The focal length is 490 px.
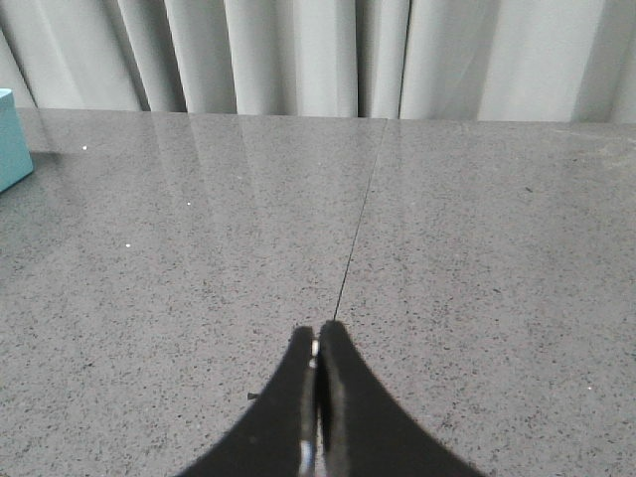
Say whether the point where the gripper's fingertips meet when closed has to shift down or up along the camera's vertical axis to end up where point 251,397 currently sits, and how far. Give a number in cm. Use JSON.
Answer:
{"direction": "down", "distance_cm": 8.0}

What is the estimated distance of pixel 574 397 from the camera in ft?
1.01

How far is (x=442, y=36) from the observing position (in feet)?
2.08

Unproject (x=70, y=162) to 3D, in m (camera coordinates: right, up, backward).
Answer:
(-0.321, 0.084, -0.646)

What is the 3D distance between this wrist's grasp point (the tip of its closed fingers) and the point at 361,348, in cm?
24.5

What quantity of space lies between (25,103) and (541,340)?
86.8cm

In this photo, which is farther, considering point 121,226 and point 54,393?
point 121,226

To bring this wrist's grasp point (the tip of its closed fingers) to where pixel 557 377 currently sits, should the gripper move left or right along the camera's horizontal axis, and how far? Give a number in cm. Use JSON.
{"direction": "right", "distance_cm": 15.6}

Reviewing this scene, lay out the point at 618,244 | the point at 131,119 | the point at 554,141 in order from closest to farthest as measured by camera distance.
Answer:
the point at 618,244, the point at 554,141, the point at 131,119

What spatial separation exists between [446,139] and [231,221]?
0.31 meters

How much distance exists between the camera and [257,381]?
334 millimetres

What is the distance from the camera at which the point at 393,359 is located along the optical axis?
343 millimetres

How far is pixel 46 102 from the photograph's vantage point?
2.753 ft

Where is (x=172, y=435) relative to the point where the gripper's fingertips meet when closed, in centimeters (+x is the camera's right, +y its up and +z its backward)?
(-9.1, -9.7, -18.8)

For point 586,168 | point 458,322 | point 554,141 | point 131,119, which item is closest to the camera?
point 458,322

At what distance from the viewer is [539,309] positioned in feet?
1.23

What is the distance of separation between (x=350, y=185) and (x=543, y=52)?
0.31m

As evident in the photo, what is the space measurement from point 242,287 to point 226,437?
1.147ft

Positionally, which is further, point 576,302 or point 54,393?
point 576,302

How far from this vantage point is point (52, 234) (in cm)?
50.4

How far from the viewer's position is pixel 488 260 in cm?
42.6

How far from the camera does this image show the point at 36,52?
792 millimetres

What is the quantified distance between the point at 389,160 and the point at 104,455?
1.408 feet

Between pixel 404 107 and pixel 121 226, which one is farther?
pixel 404 107

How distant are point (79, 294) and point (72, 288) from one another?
0.01 metres

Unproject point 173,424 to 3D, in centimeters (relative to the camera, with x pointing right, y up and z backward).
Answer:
(-8.9, -12.5, -31.1)

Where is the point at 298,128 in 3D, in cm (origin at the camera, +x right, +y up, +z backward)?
(-2.3, 14.0, -69.4)
